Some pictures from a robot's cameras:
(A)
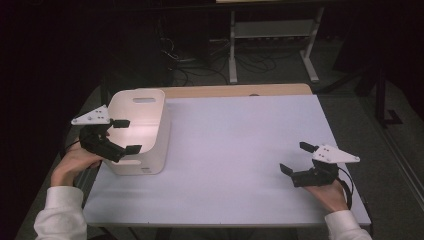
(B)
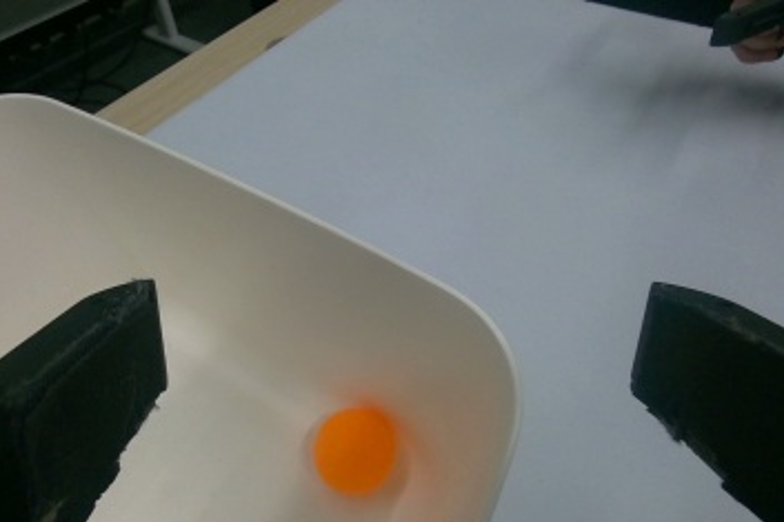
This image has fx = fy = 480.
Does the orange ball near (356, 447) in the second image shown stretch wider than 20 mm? Yes
